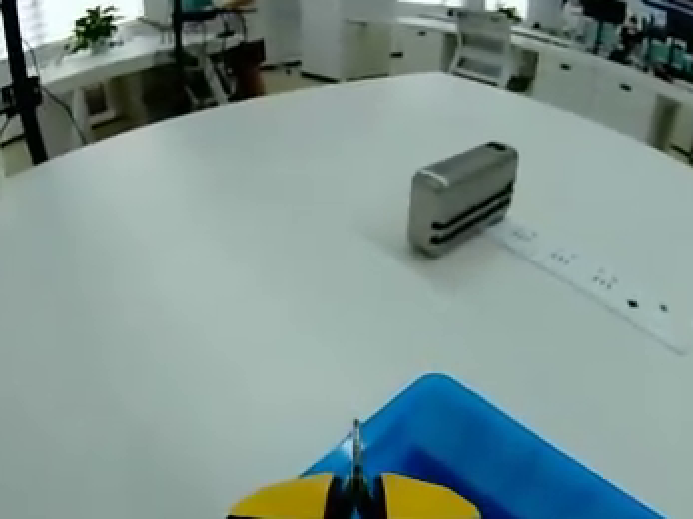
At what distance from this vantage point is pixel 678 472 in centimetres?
15.9

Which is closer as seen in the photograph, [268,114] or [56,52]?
[268,114]

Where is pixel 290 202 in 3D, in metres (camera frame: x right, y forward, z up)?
(-0.052, 0.385, 0.052)

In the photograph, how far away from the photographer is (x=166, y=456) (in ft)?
0.586

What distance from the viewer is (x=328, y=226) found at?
351mm

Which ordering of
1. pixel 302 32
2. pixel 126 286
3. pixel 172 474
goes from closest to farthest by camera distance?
pixel 172 474, pixel 126 286, pixel 302 32

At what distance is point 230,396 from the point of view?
0.212 meters

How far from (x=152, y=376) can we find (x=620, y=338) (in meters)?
0.303

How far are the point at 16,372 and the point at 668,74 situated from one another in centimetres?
536.7

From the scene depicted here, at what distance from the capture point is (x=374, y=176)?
1.427 feet

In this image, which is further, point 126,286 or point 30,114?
point 30,114

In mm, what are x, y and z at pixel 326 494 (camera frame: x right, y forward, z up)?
(-5, 89, -55)

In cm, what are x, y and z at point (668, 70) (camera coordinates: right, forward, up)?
(370.7, 347.5, 223.0)

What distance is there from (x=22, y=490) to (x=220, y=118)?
0.572 meters

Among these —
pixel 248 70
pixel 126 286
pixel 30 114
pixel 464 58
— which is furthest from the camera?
pixel 464 58

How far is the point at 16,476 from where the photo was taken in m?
0.152

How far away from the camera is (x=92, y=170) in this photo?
467 mm

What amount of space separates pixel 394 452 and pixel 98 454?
149 mm

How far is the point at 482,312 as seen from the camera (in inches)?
10.57

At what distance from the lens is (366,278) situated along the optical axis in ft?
0.971

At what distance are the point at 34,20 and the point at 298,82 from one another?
2.781 metres

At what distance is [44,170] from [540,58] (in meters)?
2.538

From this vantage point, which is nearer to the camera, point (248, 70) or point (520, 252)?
point (520, 252)
